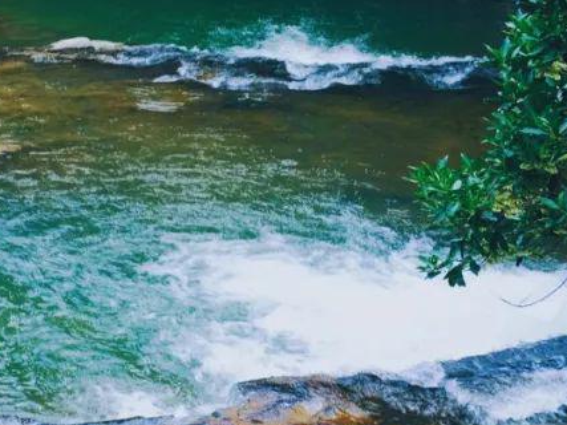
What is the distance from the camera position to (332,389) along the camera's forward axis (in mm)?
8430

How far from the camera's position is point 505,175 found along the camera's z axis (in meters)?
6.08

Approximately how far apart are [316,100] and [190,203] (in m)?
4.10

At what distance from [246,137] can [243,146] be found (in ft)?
1.14

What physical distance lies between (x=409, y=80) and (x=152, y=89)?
3.71 meters

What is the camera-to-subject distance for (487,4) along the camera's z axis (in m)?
21.9

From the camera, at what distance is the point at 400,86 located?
54.7 feet

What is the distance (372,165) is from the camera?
13.6 meters

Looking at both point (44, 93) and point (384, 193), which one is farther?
point (44, 93)

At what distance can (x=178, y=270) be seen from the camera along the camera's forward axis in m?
10.9

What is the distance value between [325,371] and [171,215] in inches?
129

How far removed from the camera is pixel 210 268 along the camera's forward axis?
10969 mm

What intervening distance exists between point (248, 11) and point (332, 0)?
1909 mm

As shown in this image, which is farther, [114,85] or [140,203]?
[114,85]

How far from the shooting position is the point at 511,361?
892cm

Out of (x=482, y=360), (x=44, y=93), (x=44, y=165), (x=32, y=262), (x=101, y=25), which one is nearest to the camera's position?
(x=482, y=360)

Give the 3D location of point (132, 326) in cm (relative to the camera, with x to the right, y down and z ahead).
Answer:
(-128, 96, 988)

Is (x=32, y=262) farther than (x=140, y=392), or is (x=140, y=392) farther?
(x=32, y=262)

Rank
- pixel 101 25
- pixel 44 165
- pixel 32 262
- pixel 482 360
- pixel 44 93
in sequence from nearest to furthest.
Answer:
pixel 482 360, pixel 32 262, pixel 44 165, pixel 44 93, pixel 101 25

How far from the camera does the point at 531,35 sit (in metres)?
5.95

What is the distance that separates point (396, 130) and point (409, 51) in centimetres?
418

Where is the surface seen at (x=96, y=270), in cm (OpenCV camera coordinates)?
(-173, 53, 1081)

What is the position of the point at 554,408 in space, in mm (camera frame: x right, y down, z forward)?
(1878, 1362, 8432)
